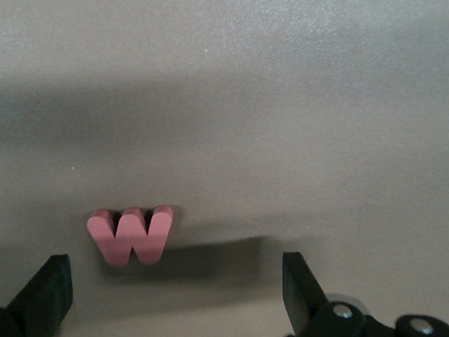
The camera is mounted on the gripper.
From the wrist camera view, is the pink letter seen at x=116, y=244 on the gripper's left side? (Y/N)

Y

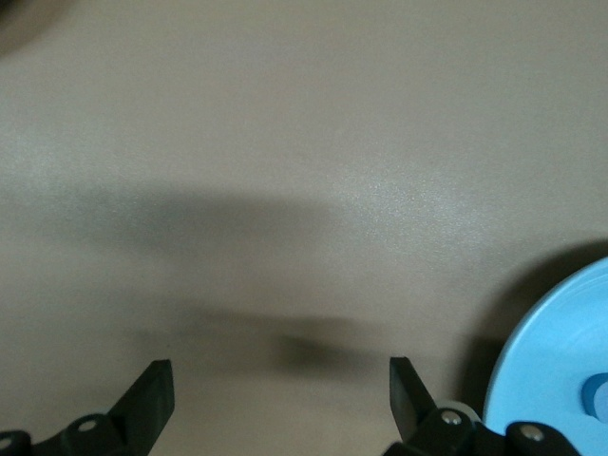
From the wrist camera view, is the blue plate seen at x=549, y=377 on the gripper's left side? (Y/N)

N

